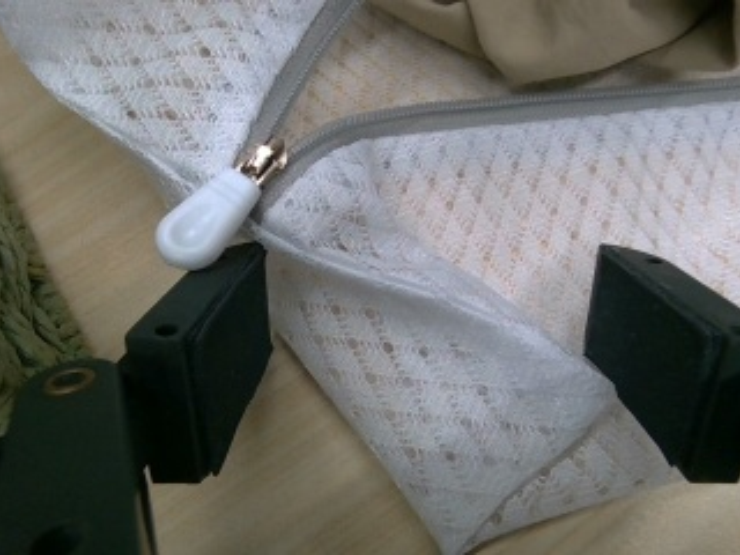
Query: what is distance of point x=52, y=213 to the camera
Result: That's 11.9 cm.
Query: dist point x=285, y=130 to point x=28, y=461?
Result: 8.4 cm or so.
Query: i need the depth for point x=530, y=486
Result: I'd say 9.2 cm.
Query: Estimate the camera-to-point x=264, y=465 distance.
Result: Looks like 9.9 cm.
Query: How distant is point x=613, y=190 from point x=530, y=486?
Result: The distance is about 6.7 cm.
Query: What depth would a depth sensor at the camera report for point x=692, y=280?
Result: Approximately 7.3 cm.
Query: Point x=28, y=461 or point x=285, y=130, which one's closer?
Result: Point x=28, y=461, by the look of it.
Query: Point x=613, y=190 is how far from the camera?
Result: Close to 11.0 cm.
